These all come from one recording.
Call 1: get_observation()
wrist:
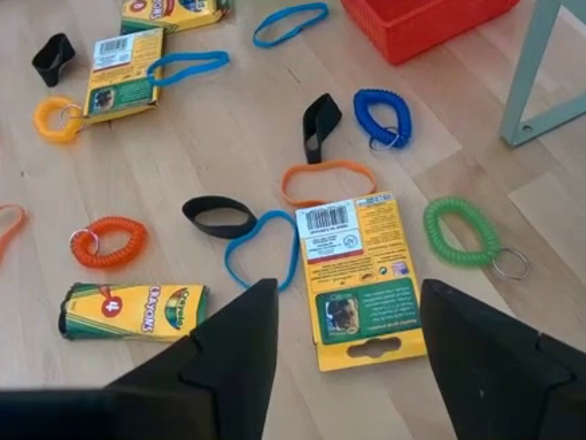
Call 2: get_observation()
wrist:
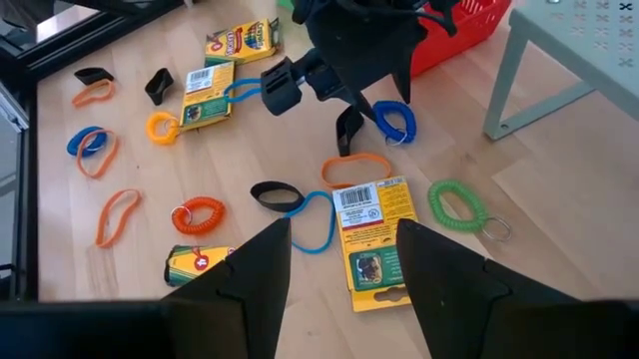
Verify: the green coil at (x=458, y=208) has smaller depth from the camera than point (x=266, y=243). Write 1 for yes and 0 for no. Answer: 0
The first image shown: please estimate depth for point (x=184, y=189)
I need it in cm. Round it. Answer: 35
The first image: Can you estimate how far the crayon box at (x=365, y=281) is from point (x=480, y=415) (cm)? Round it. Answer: 20
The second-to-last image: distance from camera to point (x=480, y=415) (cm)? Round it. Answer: 8
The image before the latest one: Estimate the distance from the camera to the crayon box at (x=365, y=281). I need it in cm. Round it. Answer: 28
